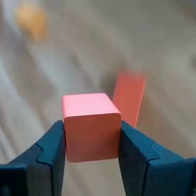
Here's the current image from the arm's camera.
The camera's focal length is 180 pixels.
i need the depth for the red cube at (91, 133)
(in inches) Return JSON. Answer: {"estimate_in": 3.5}
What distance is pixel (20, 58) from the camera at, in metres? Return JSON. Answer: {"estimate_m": 0.236}
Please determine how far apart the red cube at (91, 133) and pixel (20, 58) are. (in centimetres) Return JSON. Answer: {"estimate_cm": 19.5}
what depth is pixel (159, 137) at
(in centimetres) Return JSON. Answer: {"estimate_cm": 20.1}
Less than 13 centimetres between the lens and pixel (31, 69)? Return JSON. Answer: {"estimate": false}
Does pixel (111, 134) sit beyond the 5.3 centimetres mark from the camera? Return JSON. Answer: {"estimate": true}
